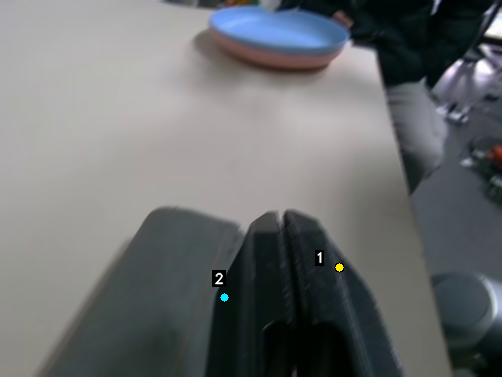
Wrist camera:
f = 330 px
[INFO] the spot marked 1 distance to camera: 2.7 inches
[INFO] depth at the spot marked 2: 2.5 inches
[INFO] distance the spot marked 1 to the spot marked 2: 1.0 inches
